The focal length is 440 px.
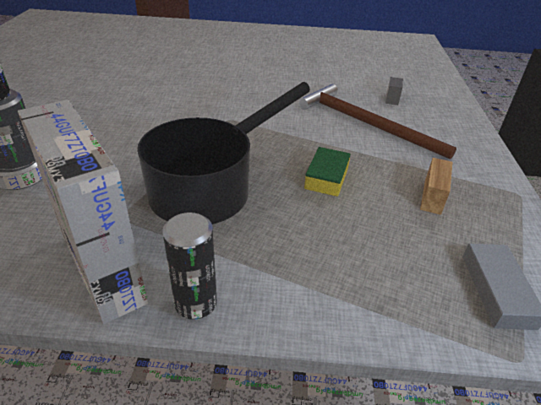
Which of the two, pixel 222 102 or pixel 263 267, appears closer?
pixel 263 267

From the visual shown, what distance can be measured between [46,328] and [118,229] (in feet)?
0.563

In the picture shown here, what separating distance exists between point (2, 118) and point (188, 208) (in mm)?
305

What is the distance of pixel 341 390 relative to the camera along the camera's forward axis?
4.143ft

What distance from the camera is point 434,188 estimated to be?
0.683m

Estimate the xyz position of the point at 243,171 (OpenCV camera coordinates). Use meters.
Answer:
(-0.041, -0.046, 0.654)

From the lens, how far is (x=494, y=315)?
0.540 m

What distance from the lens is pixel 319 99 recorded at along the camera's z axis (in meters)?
0.981

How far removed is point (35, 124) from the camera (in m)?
0.479

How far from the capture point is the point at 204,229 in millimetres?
465

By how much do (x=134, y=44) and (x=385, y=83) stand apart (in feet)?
2.314

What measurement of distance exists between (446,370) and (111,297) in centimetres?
39.4

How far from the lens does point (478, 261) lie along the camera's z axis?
0.589 metres

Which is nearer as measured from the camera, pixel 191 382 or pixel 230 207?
pixel 230 207

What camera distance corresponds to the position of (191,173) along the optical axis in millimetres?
763

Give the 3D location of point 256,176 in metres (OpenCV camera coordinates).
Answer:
(-0.025, -0.045, 0.770)

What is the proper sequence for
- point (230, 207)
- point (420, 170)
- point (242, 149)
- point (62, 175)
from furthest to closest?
point (420, 170)
point (242, 149)
point (230, 207)
point (62, 175)
